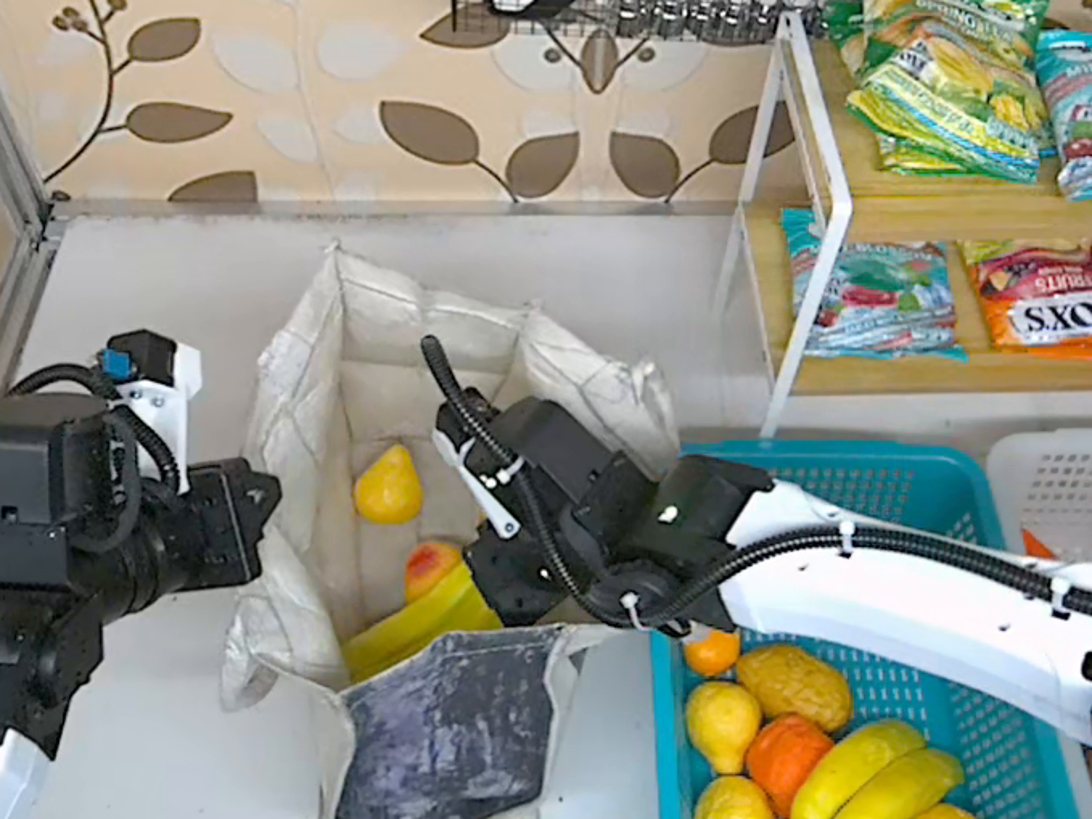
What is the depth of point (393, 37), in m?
1.104
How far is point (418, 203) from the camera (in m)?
1.218
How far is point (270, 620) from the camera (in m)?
0.694
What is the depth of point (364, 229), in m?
1.218
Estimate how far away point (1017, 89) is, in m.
0.780
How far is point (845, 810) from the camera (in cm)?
77.5
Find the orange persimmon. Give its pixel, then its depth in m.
(780, 757), 0.815 m
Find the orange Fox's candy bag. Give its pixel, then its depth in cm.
(1055, 301), 91.0 cm
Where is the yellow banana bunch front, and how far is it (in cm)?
(866, 786), 78.7 cm
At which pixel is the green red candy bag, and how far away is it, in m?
(882, 301), 0.901 m
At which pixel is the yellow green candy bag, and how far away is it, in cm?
(954, 66), 76.6 cm
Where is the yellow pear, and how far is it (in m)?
(721, 716), 0.846 m
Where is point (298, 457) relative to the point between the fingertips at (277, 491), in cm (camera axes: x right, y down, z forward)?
0.5, -1.6, 4.4
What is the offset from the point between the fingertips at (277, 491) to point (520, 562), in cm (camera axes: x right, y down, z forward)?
15.3, 4.3, -0.7
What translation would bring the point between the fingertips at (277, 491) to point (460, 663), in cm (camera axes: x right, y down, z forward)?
11.8, 9.3, -5.6
